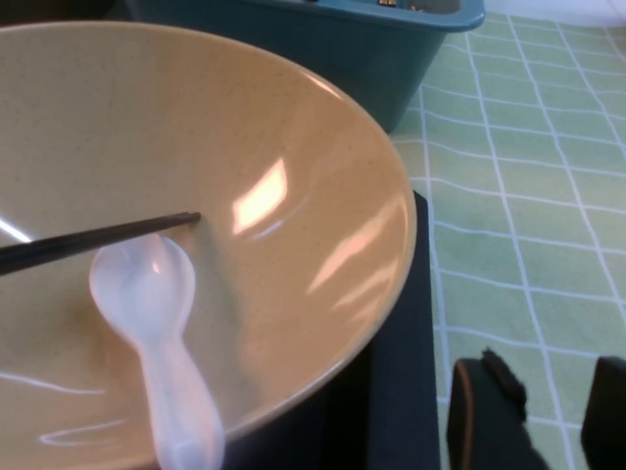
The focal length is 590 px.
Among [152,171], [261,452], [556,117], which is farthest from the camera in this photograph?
[556,117]

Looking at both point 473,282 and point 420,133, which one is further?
point 420,133

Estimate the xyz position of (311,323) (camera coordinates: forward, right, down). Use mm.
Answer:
(219, -1, 33)

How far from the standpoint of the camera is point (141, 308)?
9.68 inches

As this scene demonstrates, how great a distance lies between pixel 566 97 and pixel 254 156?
32.1 centimetres

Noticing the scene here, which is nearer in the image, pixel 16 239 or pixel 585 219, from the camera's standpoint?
pixel 16 239

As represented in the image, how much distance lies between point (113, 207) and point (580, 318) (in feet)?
0.786

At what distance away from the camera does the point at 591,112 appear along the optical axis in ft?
1.528

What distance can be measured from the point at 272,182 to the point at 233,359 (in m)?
0.082

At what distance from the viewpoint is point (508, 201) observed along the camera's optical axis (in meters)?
0.370

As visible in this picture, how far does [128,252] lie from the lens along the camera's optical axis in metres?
0.264

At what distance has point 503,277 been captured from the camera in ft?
1.051

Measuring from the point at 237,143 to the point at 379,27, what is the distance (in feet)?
0.382

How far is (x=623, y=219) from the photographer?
36.9 centimetres

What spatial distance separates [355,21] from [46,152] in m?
0.175

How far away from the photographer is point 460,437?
0.085m

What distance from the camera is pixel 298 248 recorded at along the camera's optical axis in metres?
0.249

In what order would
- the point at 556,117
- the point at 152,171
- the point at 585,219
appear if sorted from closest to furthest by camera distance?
the point at 152,171, the point at 585,219, the point at 556,117

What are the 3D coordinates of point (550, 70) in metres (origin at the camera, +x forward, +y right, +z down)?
(0.511, 0.205, -0.142)

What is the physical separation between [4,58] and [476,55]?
0.384 m

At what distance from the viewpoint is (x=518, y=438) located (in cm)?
8.5

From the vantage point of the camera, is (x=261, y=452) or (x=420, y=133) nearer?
(x=261, y=452)

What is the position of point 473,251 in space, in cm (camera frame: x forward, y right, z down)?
(33.3, 9.1, 0.9)
